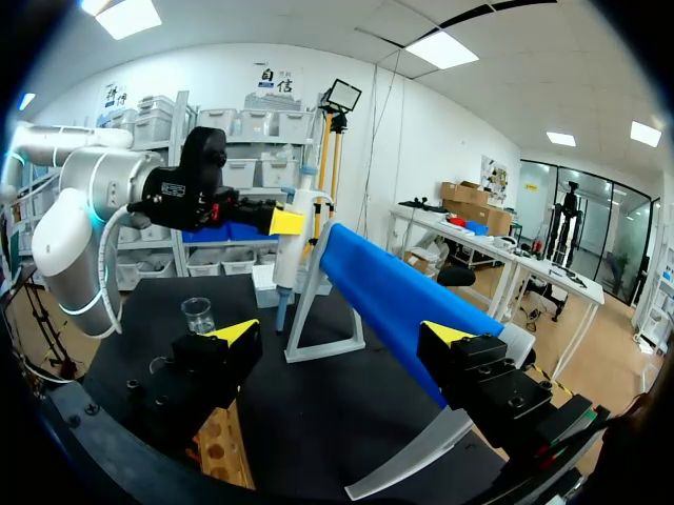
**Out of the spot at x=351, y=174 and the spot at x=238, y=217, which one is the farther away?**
the spot at x=351, y=174

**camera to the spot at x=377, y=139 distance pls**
about 8.1 ft

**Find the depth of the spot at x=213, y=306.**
about 1.7 ft

